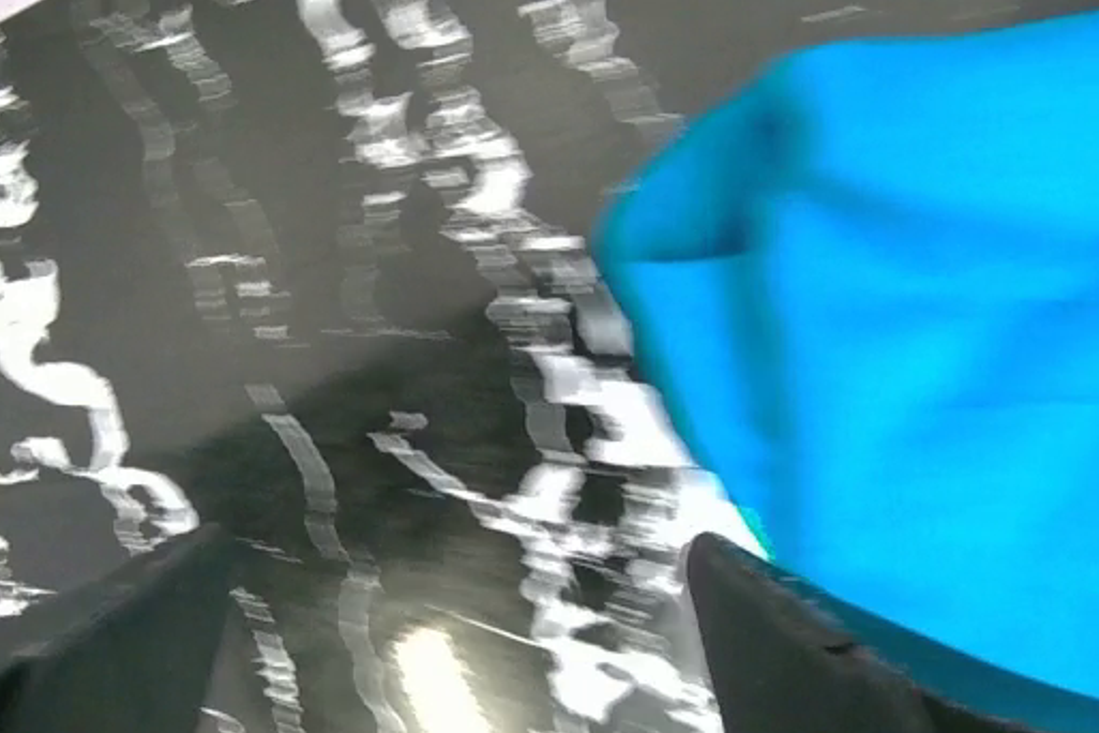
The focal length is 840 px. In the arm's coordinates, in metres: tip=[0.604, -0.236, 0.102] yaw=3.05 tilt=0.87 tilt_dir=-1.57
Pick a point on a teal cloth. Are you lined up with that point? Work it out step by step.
Teal cloth: at (879, 273)
Spot straight below the gripper: (493, 518)
Error right in the picture ≈ 0.091 m
Error up in the picture ≈ 0.062 m
Picture right, in the arm's axes = (cos(yaw), sin(yaw)) = (cos(3.05), sin(3.05)) = (-0.996, 0.091)
Picture up, in the arm's axes = (-sin(yaw), cos(yaw)) = (-0.091, -0.996)
Move = error right × picture right + error up × picture up = 0.091 × (-0.996, 0.091) + 0.062 × (-0.091, -0.996) = (-0.096, -0.053) m
New position = tip + move = (0.604, -0.236) + (-0.096, -0.053) = (0.508, -0.289) m
Distance to move = √((-0.096)² + (-0.053)²) = 0.110 m
Lined up (within 0.02 m)? 0.110 ≥ 0.02, so no
